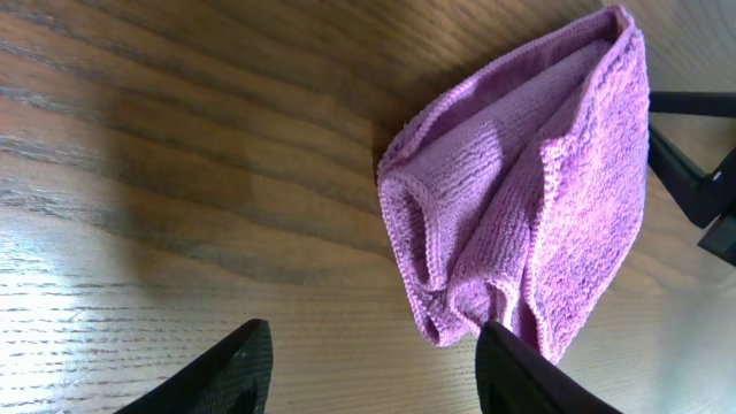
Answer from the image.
Q1. gripper to the cloth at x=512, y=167: go left or go right? Tell me briefly.
A1. Right for the cloth.

Q2. Quick one: in the hand's frame, is the cloth up or down from the tool line, and how far? Tell me briefly.
A2. A correction of 0.024 meters up.

